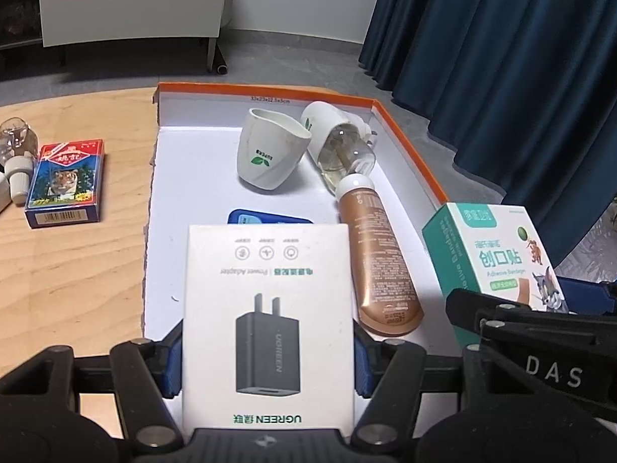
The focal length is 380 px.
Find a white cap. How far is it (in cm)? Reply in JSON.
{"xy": [351, 182], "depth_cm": 28.7}
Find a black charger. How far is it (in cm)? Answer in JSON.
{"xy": [268, 340], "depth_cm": 11.8}
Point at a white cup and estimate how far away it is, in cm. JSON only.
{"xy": [273, 141], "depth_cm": 27.2}
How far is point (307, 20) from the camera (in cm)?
154.7
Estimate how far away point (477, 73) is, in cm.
102.9
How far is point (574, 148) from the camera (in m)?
0.76
